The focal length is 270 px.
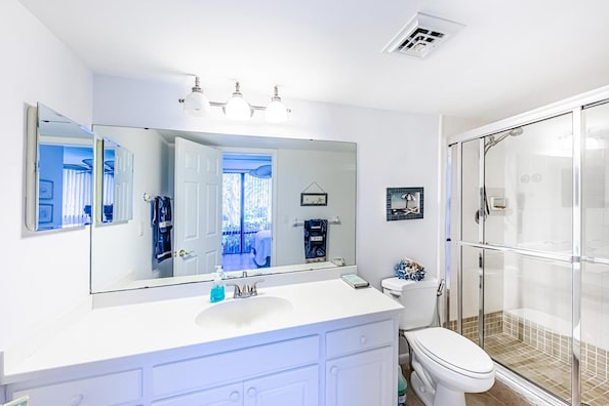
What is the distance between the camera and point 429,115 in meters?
2.20

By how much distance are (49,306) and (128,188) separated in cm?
66

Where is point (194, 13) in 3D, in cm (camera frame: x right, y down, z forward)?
(-41, -71, 103)

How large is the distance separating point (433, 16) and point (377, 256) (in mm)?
1532

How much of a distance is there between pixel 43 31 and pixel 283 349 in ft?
5.49

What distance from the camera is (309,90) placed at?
1697 millimetres

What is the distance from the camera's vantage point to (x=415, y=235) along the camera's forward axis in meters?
2.17

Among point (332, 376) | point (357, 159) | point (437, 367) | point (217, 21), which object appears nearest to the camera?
point (217, 21)

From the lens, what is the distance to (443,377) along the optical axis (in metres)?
1.54

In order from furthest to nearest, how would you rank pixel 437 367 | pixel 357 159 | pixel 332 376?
1. pixel 357 159
2. pixel 437 367
3. pixel 332 376

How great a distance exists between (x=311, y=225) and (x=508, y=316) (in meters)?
2.00

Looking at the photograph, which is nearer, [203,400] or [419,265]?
[203,400]

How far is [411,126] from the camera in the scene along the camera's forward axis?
2.15 metres

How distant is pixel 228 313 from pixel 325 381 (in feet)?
2.07

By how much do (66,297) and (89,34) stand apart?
1.17 metres

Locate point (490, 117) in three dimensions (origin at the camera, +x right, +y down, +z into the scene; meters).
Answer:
(1.59, -0.73, 2.26)

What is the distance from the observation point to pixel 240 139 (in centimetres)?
175

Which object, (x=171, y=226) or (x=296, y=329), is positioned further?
(x=171, y=226)

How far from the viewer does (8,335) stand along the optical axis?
949 millimetres

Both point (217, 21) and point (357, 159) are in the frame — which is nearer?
point (217, 21)

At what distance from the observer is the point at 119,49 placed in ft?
4.15

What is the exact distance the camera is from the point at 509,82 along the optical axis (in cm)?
158

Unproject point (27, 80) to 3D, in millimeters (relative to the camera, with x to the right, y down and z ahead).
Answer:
(-1036, -458, 1026)
